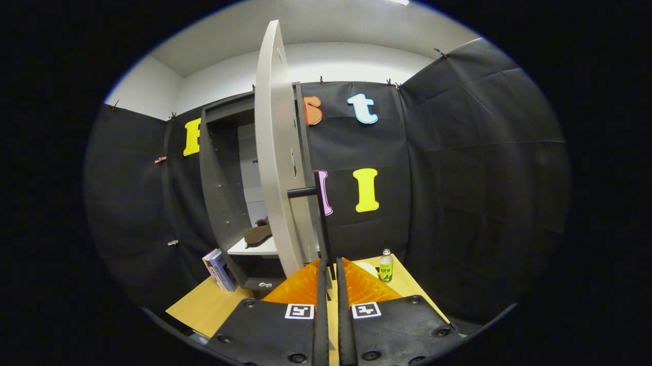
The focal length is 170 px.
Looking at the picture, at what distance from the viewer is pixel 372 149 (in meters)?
1.051

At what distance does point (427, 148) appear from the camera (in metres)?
0.889

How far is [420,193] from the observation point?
39.35 inches

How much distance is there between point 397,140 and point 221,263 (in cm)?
133.7

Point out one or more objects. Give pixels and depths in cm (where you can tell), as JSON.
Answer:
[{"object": "white shelf", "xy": [253, 249], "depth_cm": 52.1}, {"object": "shoe cabinet door", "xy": [276, 168]}]

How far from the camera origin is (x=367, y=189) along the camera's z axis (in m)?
1.064

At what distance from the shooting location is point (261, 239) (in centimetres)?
57.5

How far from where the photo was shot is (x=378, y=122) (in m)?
1.045

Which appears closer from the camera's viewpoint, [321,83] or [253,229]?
[253,229]

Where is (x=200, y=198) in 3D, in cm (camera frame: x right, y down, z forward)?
(-78.2, 9.9, 83.7)

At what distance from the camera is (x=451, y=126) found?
2.202ft

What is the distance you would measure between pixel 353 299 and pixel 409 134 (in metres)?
1.208

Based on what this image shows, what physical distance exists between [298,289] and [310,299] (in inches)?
0.56

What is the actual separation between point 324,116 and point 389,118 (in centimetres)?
45.8

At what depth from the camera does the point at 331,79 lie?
1025 mm

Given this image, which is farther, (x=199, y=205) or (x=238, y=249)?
(x=199, y=205)

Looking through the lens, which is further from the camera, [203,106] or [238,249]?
[203,106]

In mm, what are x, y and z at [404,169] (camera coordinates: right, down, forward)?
(540, -115, 1075)
